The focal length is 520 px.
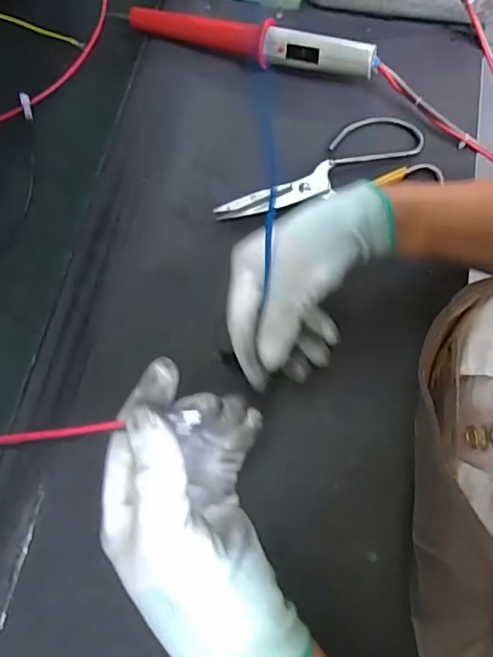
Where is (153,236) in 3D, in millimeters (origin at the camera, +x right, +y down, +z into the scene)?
(-81, -82, 464)

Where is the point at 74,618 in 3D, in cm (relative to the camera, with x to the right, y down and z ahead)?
(-12.1, 20.6, 38.5)

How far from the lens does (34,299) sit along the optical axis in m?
0.45

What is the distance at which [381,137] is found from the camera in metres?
0.48

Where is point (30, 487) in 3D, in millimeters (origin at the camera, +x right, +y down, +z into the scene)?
(-160, 119, 407)

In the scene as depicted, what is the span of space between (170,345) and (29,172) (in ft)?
0.70

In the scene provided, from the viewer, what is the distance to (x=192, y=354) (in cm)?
45.7

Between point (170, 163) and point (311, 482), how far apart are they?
0.32 metres

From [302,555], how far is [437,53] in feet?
1.62

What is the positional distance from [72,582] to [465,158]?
0.48 metres

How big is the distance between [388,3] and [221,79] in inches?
7.43

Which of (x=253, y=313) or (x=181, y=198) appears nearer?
(x=253, y=313)

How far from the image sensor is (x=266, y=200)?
458 millimetres

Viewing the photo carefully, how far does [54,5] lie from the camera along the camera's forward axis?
62.5 cm

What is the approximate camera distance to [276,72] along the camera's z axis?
512 mm

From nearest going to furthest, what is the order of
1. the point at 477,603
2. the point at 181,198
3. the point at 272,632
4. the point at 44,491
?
1. the point at 477,603
2. the point at 272,632
3. the point at 44,491
4. the point at 181,198

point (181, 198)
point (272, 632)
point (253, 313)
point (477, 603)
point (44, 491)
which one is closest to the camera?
point (477, 603)

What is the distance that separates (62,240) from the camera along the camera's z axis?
0.47 m

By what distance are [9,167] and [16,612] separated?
0.38 metres

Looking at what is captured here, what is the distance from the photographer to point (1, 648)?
37.6 centimetres

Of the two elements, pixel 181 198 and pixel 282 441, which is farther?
pixel 181 198

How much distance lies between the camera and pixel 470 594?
204 millimetres

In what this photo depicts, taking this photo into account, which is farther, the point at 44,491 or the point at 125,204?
the point at 125,204
